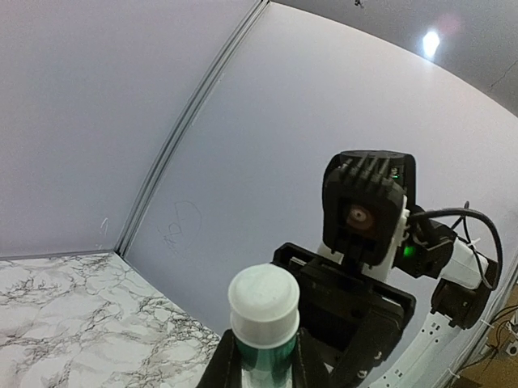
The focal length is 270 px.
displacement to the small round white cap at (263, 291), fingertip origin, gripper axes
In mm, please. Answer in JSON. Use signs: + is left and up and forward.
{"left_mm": 1, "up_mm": 42, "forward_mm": -16}
